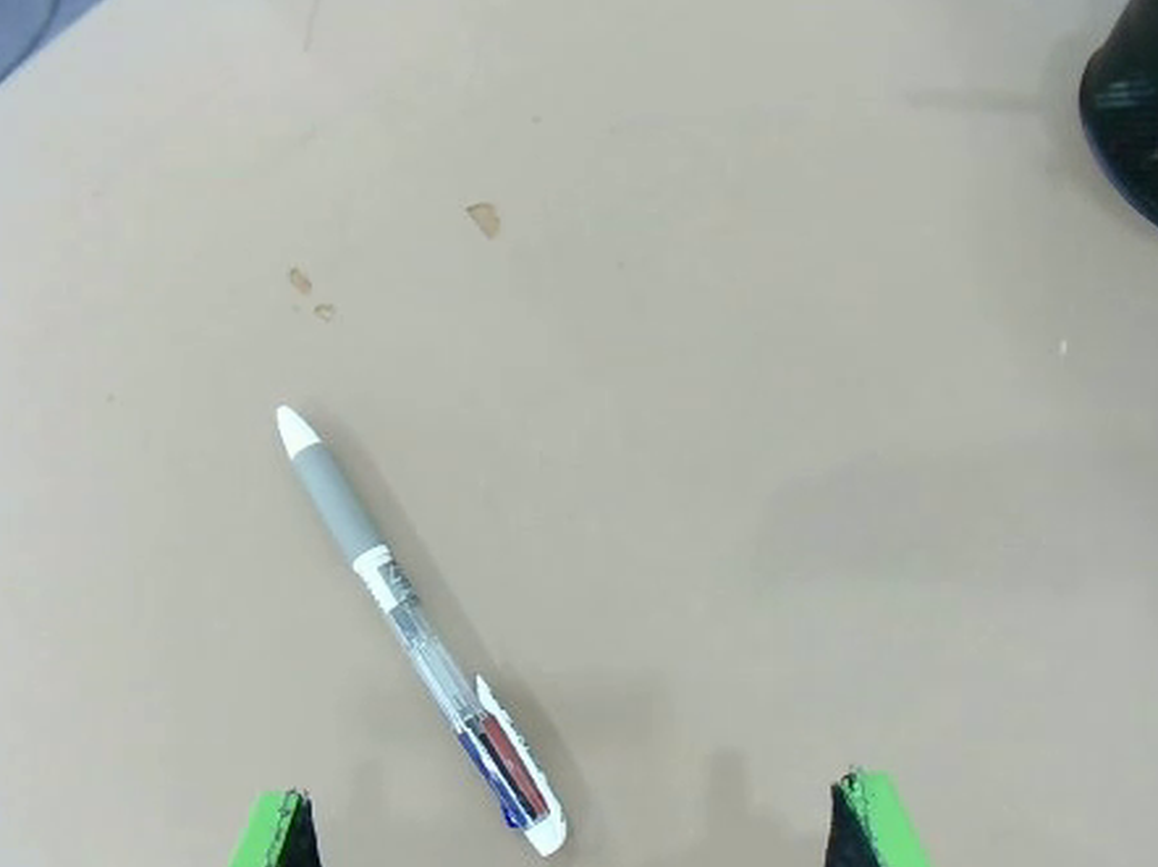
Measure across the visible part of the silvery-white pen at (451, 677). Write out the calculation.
Actual size: about 14.0 cm
Edges: (287, 406), (557, 852)
Apparent size = sqrt((557 - 287)^2 + (852 - 406)^2) = 521 px
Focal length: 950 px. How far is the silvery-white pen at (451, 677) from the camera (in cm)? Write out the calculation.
Depth = focal length * actual size / apparent size = 950 * 14.0 / 521 = 25.5 cm
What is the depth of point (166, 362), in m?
0.273
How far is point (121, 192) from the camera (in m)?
0.284
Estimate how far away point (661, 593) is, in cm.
24.4
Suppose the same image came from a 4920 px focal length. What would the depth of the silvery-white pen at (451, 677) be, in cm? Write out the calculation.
Depth = focal length * actual size / apparent size = 4920 * 14.0 / 521 = 132.2 cm
